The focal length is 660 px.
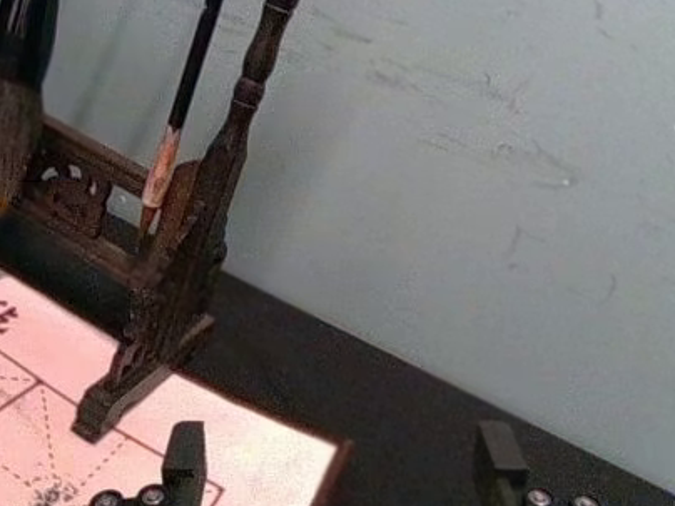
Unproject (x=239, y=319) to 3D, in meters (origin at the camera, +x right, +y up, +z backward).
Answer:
(-0.061, -0.041, -0.406)

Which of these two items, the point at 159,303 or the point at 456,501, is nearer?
the point at 159,303

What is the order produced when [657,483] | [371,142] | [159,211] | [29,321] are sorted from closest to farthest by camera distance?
[159,211], [29,321], [371,142], [657,483]

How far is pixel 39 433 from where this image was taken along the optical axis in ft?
0.916

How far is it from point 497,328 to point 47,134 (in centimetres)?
28.0

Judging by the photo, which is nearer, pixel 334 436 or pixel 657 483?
pixel 334 436

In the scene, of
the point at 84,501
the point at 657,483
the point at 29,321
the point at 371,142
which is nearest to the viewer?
the point at 84,501

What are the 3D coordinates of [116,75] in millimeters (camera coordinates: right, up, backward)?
(-146, 117, -425)

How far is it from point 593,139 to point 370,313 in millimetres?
171

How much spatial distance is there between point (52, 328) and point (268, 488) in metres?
0.138

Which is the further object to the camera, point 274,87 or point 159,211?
point 274,87

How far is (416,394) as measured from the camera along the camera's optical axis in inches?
16.02

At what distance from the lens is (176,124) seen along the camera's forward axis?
26.7cm

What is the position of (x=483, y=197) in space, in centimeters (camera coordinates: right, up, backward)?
(8.6, 3.3, -39.0)

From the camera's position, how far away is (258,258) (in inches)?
17.28

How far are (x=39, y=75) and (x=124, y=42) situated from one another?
150mm

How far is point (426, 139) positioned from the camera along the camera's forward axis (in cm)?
38.7

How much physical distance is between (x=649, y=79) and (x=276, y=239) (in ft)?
0.771

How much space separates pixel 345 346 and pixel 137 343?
0.168 meters

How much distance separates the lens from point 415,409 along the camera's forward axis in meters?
0.395

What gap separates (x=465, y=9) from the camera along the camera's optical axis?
35.7 centimetres

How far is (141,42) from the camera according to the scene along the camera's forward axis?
0.413 m

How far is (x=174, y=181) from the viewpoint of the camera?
0.284 metres
